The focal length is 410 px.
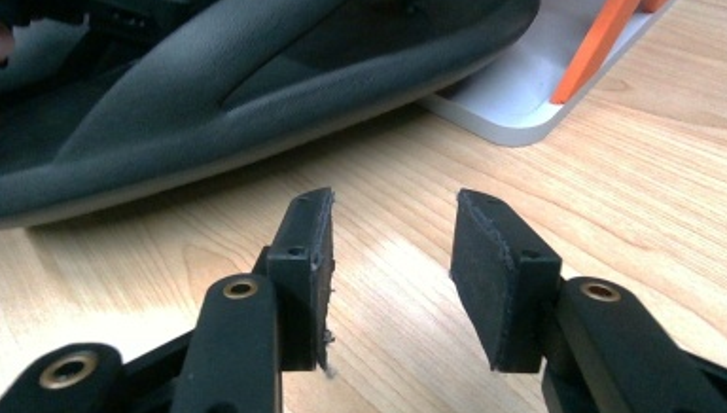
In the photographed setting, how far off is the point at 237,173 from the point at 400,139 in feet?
0.281

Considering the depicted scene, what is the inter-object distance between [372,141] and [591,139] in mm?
109

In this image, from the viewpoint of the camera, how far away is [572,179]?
0.628 ft

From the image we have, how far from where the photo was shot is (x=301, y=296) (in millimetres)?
74

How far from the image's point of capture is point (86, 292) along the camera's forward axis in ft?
0.564

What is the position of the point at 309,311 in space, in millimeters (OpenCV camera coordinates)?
(-10, 19, 75)

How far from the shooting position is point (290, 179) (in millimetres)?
204

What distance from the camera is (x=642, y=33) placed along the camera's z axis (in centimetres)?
25.1

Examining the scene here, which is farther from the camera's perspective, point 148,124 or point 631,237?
point 631,237

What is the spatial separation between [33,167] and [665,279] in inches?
9.48

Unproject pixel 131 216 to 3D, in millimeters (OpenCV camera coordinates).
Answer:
(-112, 5, 196)

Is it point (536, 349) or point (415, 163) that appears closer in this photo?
point (536, 349)

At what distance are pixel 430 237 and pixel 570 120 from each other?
10.4cm

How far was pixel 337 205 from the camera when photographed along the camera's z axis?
0.628ft

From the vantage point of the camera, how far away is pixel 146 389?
62 millimetres

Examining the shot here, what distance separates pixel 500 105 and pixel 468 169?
0.040m

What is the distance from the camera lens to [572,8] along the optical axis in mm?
263

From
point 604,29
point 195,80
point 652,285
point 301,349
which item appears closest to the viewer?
point 301,349

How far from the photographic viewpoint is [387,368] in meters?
0.146

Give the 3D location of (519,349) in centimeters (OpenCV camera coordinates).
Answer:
(3.0, 2.7, 7.8)

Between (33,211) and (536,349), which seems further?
(33,211)

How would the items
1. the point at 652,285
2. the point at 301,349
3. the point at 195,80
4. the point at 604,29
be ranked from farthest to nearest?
the point at 604,29 → the point at 652,285 → the point at 195,80 → the point at 301,349

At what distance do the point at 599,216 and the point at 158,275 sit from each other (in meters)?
0.191
